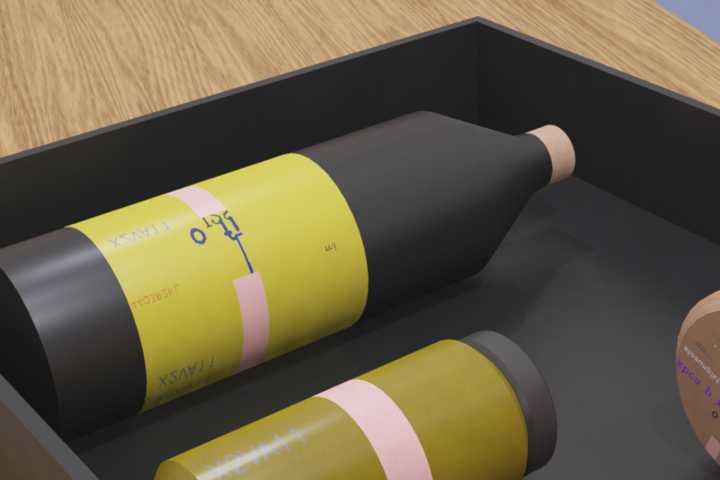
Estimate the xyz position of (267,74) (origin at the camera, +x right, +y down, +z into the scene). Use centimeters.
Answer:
(-6.5, -11.6, 101.2)

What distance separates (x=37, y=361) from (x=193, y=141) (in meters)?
0.223

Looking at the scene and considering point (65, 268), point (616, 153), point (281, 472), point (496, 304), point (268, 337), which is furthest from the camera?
point (616, 153)

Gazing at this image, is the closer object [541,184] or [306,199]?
[306,199]

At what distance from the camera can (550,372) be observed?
26.05 inches

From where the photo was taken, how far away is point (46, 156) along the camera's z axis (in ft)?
2.399

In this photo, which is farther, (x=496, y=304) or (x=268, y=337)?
(x=496, y=304)

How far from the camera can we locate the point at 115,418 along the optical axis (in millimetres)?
613

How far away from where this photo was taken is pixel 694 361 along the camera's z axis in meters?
0.576

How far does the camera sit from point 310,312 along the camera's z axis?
64.5cm

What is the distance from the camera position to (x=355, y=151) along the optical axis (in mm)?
676

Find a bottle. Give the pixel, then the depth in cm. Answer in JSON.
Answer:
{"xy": [257, 262], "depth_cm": 62.5}

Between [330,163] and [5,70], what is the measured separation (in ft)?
1.493

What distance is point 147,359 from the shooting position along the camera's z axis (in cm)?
60.0

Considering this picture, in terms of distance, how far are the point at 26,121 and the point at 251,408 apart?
0.386 m

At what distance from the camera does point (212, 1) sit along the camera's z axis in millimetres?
1159

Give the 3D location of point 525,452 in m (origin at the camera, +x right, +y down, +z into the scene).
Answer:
(0.063, 0.082, 0.552)

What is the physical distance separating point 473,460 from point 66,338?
172mm
